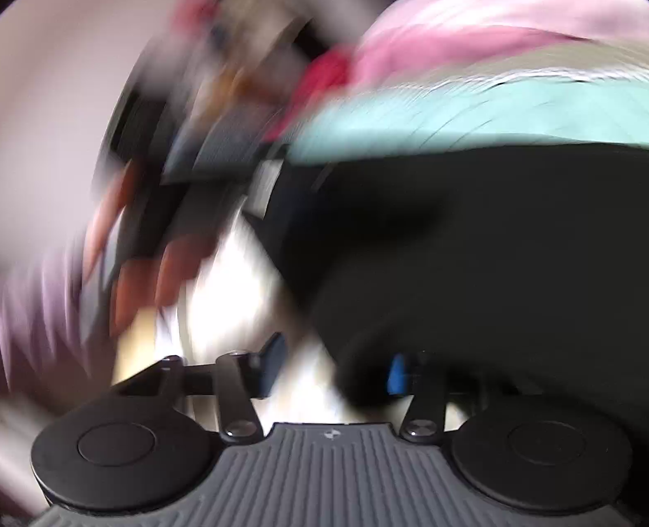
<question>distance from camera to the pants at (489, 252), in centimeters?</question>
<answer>13.0</answer>
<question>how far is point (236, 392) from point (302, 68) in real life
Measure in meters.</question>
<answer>2.304</answer>
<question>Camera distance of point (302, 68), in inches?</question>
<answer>73.8</answer>
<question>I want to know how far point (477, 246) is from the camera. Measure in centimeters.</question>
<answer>13.6</answer>
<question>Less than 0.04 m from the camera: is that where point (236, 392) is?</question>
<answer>No</answer>
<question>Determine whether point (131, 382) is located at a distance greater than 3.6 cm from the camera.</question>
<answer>Yes</answer>
